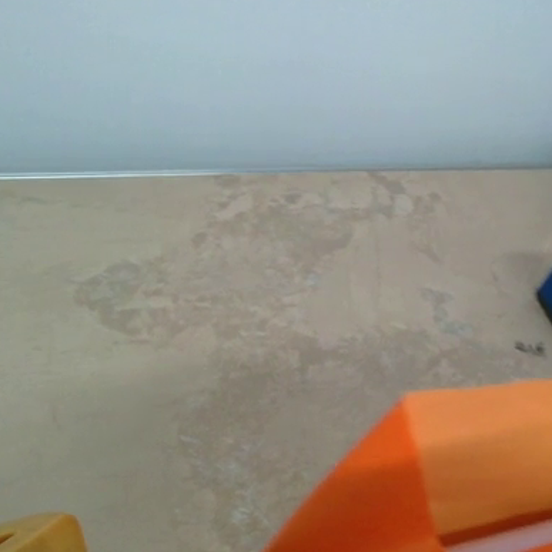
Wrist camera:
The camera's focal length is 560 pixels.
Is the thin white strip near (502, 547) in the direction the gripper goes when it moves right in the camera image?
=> yes
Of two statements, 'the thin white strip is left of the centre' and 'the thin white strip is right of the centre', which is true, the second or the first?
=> the second
